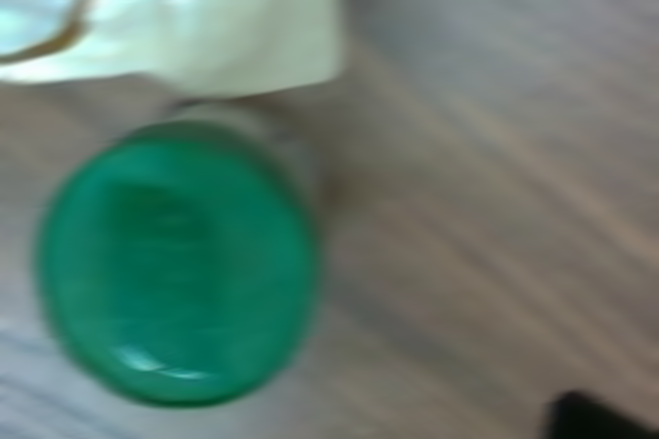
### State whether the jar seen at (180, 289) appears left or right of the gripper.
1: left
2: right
1: left

